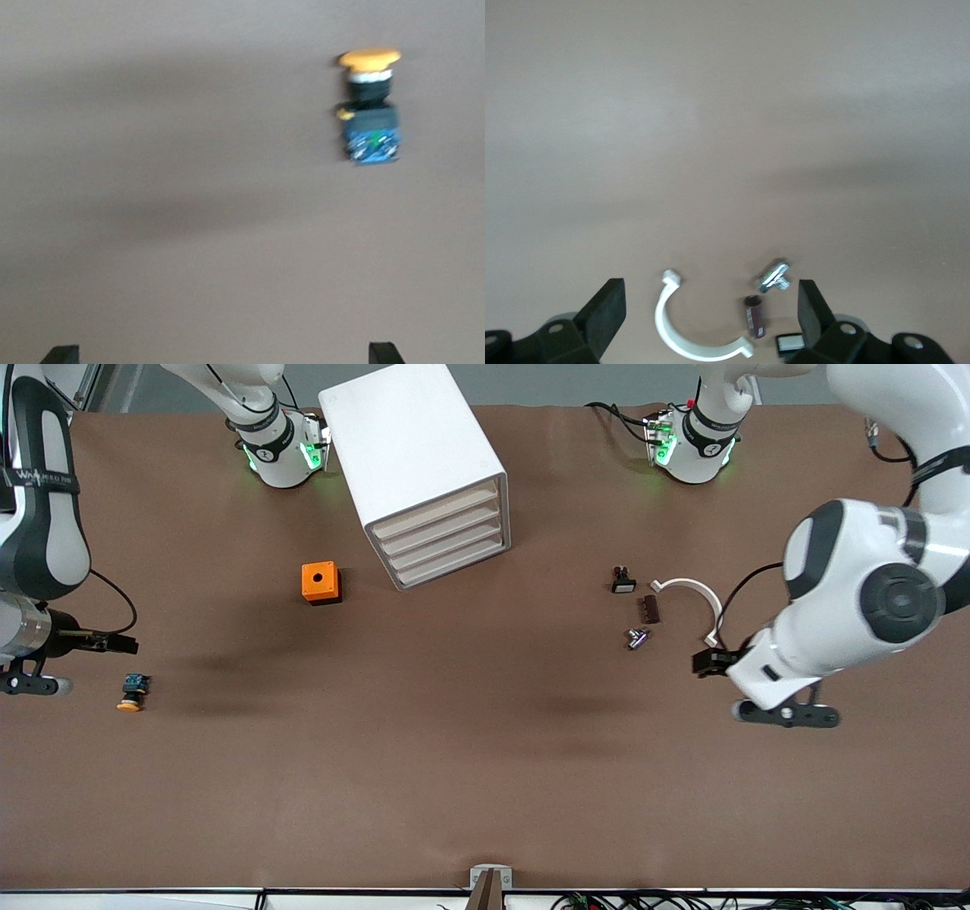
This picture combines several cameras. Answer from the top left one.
sideways and vertical correction to aim the gripper at the button seen at (x=369, y=109)? A rough figure will do.
right by 9 centimetres and up by 8 centimetres
What distance along the pointing axis separates the jaws from the button seen at (x=369, y=109)? A rough figure will do.
18 centimetres
